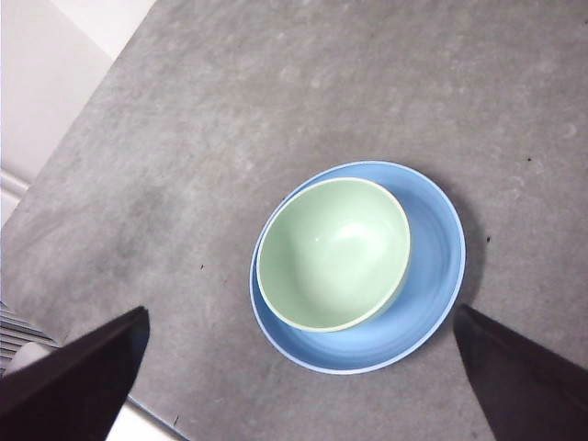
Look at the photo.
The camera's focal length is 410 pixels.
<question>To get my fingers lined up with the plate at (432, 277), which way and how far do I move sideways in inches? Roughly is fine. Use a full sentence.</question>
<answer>To be in line with the plate at (432, 277), the fingertips should slide 4 inches to the right.</answer>
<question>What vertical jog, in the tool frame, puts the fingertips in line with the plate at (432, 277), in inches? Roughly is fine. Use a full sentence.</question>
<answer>The gripper's vertical error to the plate at (432, 277), expressed in its own frame, is 4 inches down.</answer>
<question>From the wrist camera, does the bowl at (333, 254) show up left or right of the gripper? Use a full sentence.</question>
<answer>Compared with the jaws, the bowl at (333, 254) is off to the right.</answer>
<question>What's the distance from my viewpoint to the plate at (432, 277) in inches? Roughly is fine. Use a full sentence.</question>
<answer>The camera sees the plate at (432, 277) at a depth of 14 inches.</answer>
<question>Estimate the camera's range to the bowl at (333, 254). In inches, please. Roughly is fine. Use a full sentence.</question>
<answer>Measured from the camera, the bowl at (333, 254) is 16 inches away.</answer>
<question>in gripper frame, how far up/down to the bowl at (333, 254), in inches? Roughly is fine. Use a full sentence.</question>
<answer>The gripper's vertical error to the bowl at (333, 254), expressed in its own frame, is 4 inches down.</answer>
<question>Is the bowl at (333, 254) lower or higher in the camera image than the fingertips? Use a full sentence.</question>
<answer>In the camera image, the bowl at (333, 254) appears higher than the fingertips.</answer>
